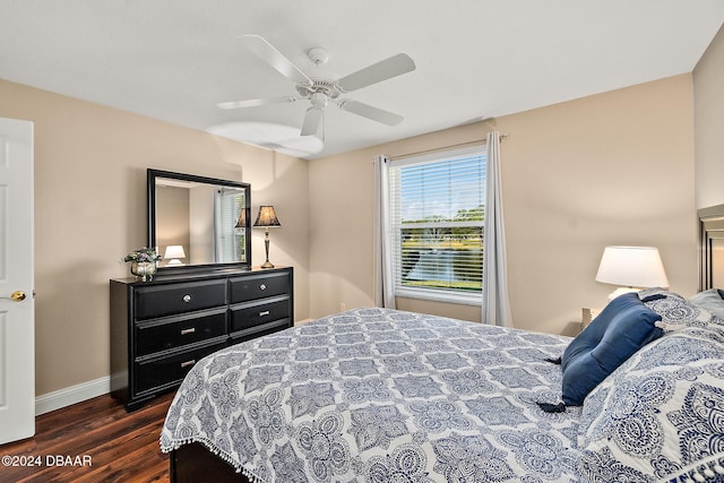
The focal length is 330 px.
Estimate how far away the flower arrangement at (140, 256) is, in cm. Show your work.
Endpoints: (123, 258), (161, 257)
True span ~ 33.3 cm
Apparent span = sqrt((161 - 123)**2 + (258 - 257)**2) = 38 px
Distance = focal length * true span / apparent span = 330 * 33.3 / 38 = 289.2 cm
